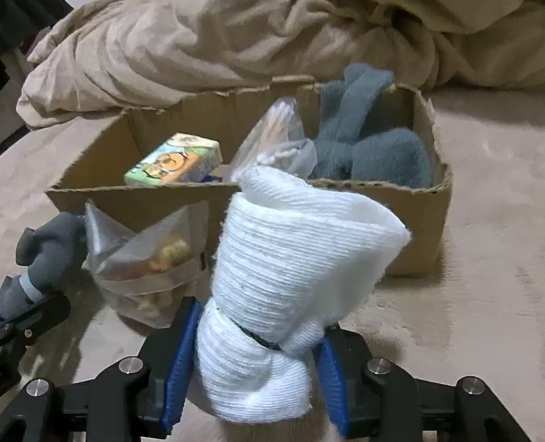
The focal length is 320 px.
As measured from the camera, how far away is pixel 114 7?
2.210 feet

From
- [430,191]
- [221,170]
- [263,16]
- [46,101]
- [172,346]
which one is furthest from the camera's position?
[46,101]

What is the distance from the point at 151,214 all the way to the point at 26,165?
48.3 centimetres

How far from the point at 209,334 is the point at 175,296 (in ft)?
0.209

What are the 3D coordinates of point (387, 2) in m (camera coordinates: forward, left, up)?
(0.280, -0.130, 0.238)

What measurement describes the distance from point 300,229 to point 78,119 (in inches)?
25.85

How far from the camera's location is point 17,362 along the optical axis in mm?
117

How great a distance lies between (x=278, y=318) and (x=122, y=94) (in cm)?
50.2

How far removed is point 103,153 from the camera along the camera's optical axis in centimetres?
24.4

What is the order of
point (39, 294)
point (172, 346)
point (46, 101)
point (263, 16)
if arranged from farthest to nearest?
point (46, 101)
point (263, 16)
point (39, 294)
point (172, 346)

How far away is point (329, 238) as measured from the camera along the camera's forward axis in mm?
88

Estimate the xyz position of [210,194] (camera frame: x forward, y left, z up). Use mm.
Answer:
(149, 29, 12)

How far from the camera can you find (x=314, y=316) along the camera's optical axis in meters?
0.096

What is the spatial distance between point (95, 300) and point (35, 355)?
68 millimetres

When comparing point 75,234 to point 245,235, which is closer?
point 245,235

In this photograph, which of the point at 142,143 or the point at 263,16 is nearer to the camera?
the point at 142,143

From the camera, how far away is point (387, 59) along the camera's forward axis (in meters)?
0.329

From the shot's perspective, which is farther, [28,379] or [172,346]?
[28,379]

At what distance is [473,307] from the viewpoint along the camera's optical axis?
14.5 centimetres

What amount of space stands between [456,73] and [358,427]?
1.298ft

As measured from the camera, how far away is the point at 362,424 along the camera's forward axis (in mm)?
63

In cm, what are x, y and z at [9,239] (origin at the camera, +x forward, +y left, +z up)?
(28.2, 30.1, -2.2)

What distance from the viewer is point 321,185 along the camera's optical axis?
0.438ft
